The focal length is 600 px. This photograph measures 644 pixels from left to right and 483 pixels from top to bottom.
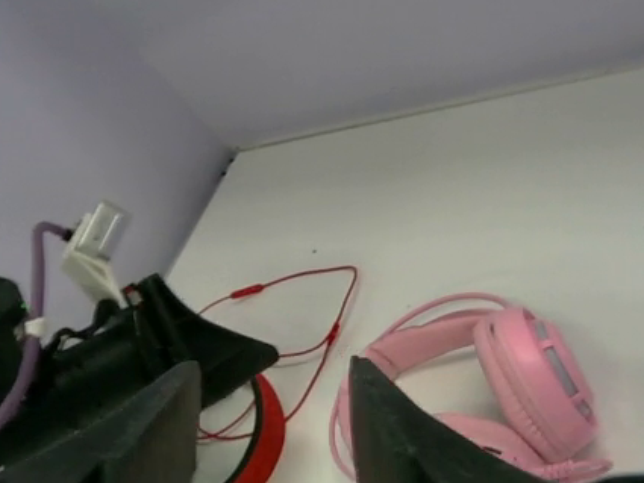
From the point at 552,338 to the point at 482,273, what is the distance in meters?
0.183

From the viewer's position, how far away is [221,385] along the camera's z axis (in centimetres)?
42.0

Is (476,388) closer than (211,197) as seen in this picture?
Yes

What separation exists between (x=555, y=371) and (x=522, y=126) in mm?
357

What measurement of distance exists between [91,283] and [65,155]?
525 millimetres

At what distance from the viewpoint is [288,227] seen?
0.778m

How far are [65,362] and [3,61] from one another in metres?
0.598

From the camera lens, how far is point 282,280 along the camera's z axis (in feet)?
2.354

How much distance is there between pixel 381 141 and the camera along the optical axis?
77.6 centimetres

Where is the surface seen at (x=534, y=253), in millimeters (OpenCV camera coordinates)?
(184, 11, 530)

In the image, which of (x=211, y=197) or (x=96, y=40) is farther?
(x=211, y=197)

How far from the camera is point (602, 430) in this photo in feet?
1.326

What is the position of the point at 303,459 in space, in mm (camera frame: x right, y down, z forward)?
(-17, 200, 534)

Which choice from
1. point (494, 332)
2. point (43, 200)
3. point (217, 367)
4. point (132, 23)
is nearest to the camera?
point (494, 332)

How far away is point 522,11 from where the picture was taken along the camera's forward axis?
2.054 feet

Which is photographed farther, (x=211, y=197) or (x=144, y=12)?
(x=211, y=197)

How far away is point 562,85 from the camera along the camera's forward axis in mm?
644

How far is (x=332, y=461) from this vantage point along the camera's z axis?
1.687 feet

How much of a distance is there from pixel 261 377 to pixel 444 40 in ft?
1.386

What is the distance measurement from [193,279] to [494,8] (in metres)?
0.503

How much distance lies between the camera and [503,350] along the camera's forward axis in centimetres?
36.7

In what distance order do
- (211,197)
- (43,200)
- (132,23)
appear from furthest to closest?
(211,197), (132,23), (43,200)

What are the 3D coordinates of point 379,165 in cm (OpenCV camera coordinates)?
(6.9, -9.1, 74.6)
